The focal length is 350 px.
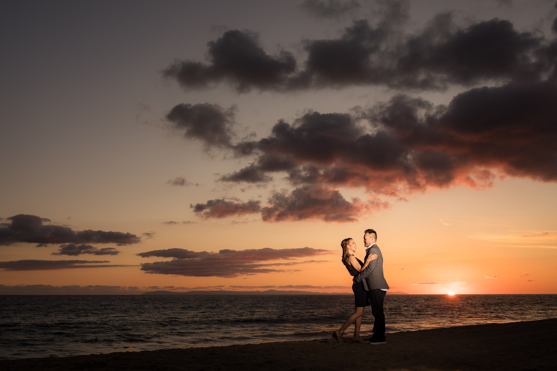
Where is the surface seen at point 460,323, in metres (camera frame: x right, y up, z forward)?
(12.10, -9.16, 23.45)

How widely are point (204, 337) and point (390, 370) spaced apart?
1594 centimetres

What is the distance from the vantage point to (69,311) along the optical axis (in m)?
50.3

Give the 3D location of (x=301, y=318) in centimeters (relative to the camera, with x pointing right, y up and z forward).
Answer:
(209, -1223, 3241)

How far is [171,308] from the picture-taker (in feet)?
182

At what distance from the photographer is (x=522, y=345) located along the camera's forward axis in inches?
309

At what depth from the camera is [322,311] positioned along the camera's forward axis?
1706 inches

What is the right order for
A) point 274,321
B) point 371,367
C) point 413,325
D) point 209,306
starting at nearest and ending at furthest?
point 371,367 → point 413,325 → point 274,321 → point 209,306

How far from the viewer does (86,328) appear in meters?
26.8

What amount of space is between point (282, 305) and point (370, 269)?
60.1 meters

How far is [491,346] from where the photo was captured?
776 centimetres

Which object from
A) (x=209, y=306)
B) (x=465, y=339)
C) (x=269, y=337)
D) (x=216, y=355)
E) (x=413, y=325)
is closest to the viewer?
(x=216, y=355)

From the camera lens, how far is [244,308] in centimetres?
5709

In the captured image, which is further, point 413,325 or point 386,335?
point 413,325

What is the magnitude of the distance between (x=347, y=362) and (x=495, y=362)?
267 centimetres

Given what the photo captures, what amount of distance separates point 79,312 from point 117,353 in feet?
154

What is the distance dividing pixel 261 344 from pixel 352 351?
2.82 m

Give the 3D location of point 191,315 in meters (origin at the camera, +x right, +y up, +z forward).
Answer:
(-9.39, -14.15, 38.19)

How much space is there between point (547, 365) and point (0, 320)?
45390 mm

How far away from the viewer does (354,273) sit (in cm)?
771

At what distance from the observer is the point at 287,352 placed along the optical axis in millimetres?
7172

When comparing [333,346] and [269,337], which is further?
[269,337]

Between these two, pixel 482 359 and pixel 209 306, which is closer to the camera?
pixel 482 359
